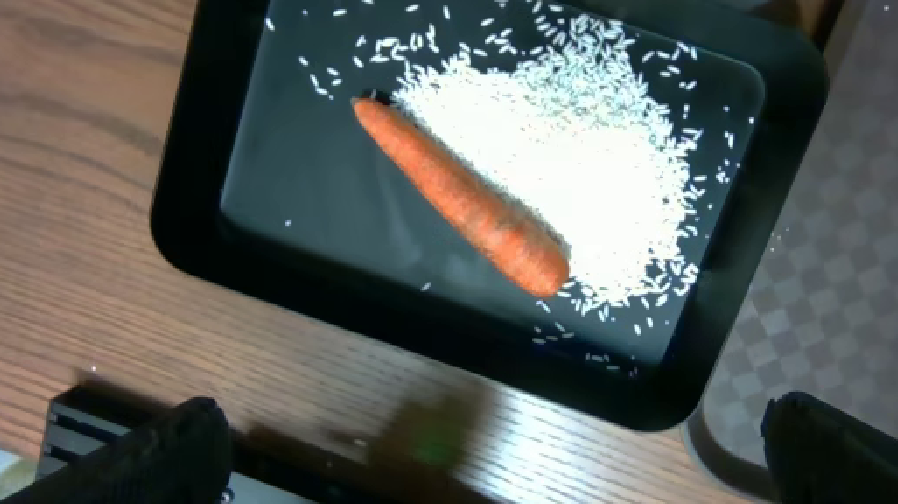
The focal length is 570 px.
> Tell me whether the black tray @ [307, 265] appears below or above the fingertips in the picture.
above
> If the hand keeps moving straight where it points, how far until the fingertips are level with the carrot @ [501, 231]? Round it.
16 centimetres
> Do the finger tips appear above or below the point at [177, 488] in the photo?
above
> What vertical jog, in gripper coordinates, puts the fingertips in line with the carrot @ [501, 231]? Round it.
down by 5 centimetres
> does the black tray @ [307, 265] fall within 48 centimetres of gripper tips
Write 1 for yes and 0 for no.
1
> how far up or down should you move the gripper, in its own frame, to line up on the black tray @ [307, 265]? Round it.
down by 8 centimetres
